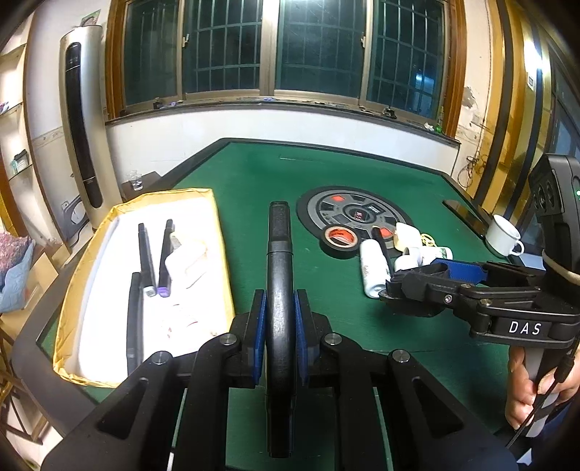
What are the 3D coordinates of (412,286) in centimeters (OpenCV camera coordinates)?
(9.1, 3.3, 13.0)

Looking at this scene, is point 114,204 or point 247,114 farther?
point 114,204

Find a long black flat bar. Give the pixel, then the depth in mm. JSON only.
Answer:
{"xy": [279, 254], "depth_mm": 119}

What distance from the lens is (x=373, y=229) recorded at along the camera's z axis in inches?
12.93

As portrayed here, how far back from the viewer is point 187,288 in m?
0.231

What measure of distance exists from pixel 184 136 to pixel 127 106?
671 millimetres

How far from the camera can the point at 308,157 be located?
61.0cm

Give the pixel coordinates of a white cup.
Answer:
(502, 236)

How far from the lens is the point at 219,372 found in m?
0.060

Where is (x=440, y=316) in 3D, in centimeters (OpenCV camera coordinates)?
(19.8, 9.7, 21.1)

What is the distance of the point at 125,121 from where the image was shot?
4.078 ft

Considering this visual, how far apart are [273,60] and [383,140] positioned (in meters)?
0.854

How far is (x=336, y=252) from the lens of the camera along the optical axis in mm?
284

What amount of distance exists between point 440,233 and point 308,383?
1.378 feet

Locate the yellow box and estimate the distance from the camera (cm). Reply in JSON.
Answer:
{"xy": [221, 254], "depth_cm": 21.7}

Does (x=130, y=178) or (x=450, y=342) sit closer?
(x=450, y=342)

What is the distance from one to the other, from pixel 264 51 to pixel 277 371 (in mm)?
1552

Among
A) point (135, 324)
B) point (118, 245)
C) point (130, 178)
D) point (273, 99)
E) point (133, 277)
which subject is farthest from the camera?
point (273, 99)

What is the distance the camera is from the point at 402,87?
1.102 meters

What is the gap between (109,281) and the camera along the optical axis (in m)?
0.219
